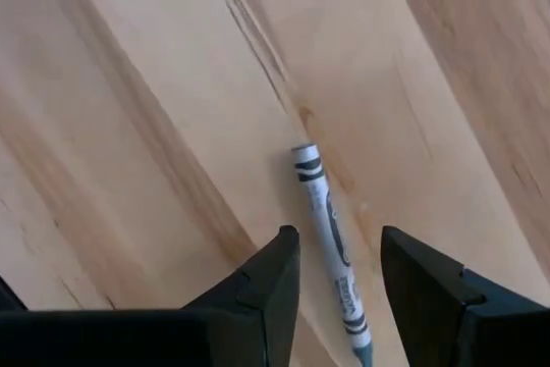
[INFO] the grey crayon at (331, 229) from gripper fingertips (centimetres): 1
